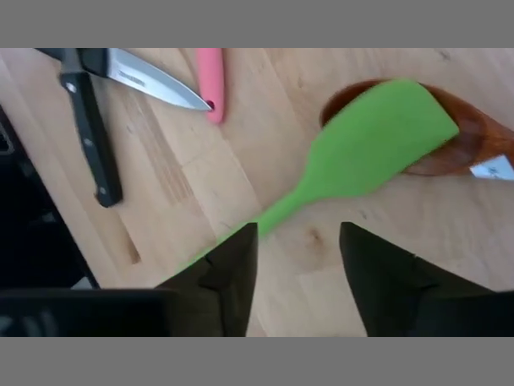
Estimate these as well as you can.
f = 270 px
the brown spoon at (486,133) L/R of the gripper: Right
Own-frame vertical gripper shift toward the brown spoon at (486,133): Up
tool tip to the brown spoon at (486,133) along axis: 1.2 cm
